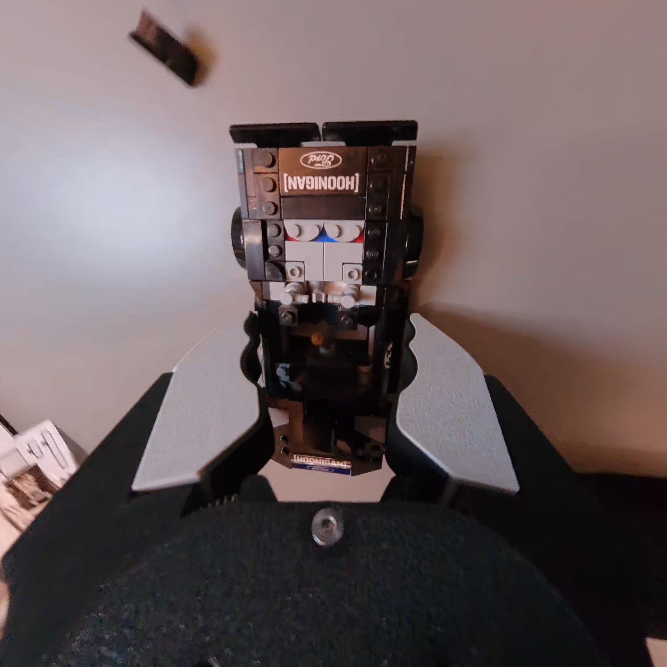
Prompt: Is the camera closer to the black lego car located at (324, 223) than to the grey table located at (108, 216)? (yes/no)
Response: yes

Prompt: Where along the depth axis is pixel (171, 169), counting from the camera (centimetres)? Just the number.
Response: 13.2

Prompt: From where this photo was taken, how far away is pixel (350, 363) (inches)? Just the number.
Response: 5.1

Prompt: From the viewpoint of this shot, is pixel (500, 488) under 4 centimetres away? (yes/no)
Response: no

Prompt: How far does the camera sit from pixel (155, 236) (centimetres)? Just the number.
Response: 14.6

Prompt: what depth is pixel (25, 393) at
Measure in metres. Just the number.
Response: 0.201

